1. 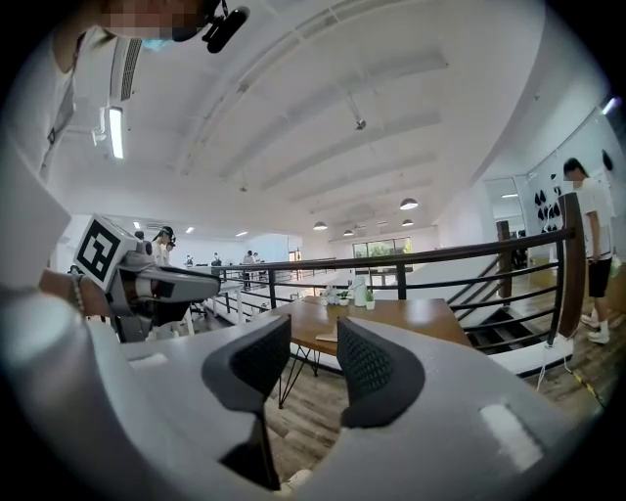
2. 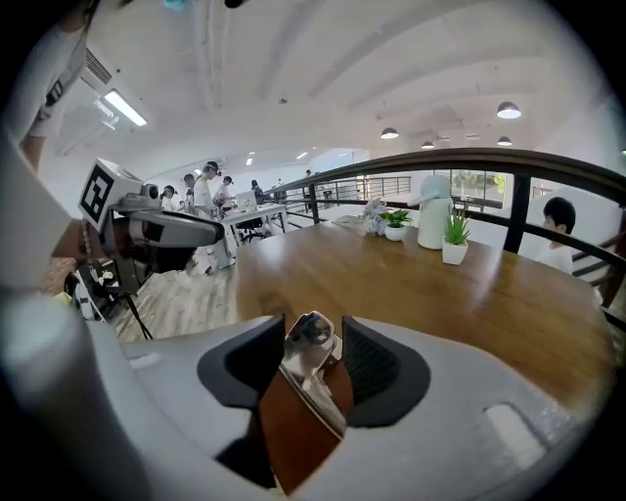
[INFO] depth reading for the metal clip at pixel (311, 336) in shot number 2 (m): 0.143
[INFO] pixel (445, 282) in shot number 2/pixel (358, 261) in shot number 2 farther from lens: pixel (358, 261) in shot number 2
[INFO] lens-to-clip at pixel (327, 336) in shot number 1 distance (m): 0.512
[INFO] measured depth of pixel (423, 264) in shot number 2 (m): 0.277
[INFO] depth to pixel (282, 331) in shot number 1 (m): 0.088
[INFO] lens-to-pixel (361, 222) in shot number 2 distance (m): 0.636
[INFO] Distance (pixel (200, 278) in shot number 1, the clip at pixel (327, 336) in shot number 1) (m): 0.508
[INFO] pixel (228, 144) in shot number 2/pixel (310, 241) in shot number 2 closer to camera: pixel (310, 241) in shot number 2
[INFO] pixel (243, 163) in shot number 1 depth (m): 3.231
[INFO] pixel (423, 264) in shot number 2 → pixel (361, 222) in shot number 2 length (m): 0.386
